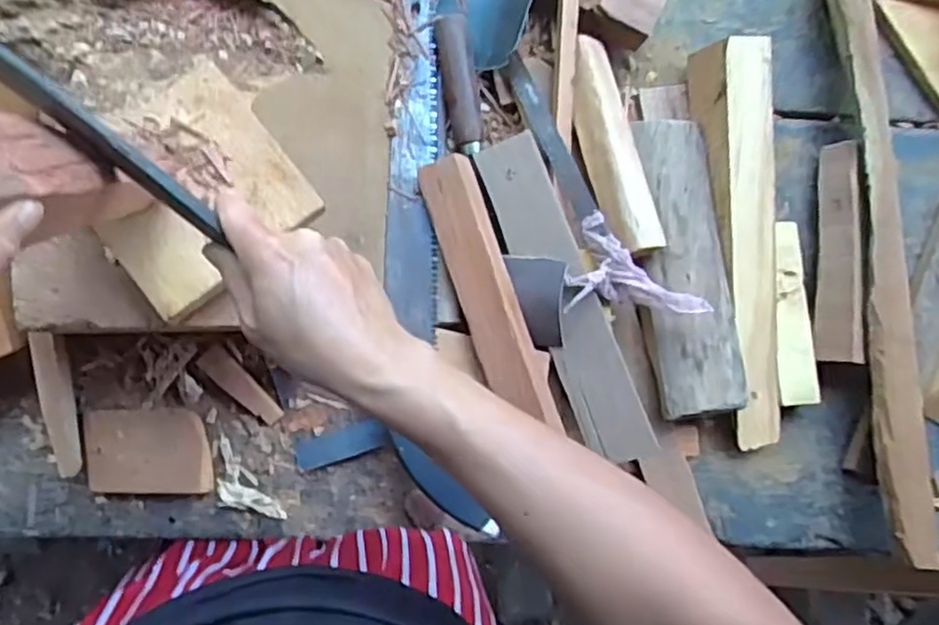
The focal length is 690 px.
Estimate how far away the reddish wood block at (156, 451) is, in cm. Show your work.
Opposite edges: (84, 452), (211, 452)
True size ~ 11.7 cm
Size in pixels = 211 - 84 = 127 px
Depth = focal length * true size / size in pixels = 690 * 11.7 / 127 = 63.6 cm
